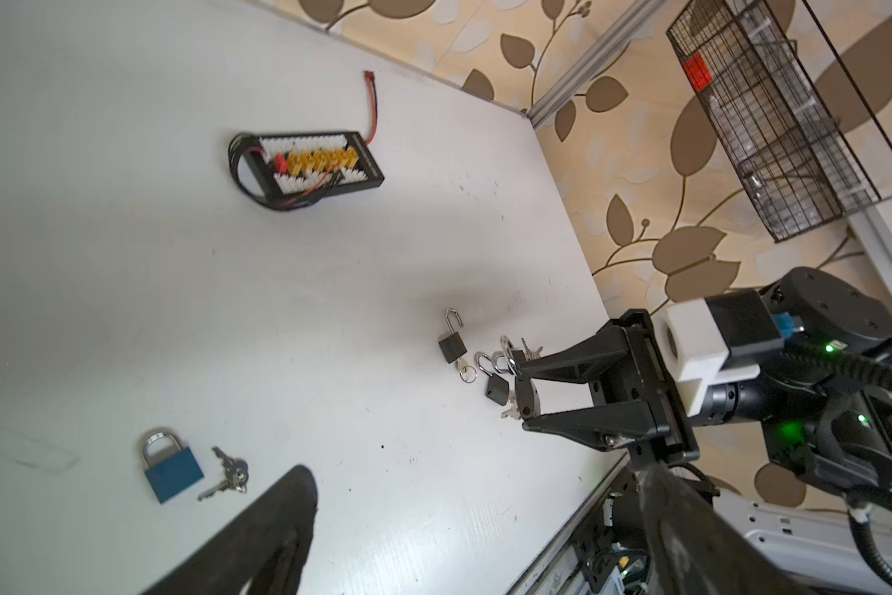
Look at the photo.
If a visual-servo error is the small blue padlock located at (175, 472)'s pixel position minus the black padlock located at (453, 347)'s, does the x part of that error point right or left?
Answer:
left
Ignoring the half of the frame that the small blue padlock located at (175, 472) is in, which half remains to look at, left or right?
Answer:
right
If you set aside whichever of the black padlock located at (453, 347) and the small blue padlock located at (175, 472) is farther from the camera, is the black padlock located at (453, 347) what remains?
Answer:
no
